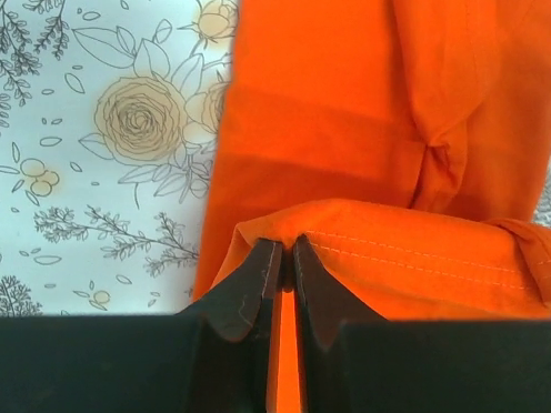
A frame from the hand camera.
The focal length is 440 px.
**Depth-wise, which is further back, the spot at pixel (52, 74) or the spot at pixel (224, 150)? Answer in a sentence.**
The spot at pixel (224, 150) is more distant.

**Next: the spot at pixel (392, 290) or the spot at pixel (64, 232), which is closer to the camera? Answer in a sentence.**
The spot at pixel (392, 290) is the nearer one.

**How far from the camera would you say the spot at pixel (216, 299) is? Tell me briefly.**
Maybe 8.9 centimeters.

